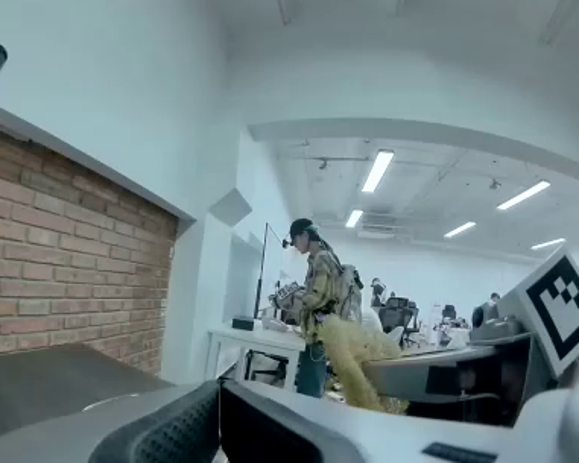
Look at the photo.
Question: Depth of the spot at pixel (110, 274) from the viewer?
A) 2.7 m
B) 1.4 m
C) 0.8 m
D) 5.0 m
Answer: C

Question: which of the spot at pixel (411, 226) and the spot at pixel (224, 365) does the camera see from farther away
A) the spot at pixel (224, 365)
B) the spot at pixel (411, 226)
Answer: B

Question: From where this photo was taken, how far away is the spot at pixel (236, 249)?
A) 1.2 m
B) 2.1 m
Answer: B

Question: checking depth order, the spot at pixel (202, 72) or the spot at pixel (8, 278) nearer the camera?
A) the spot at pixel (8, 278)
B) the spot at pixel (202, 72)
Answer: A

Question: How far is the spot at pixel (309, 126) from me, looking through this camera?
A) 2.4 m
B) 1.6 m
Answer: B

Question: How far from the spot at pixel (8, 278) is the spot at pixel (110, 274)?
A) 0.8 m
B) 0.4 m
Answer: B

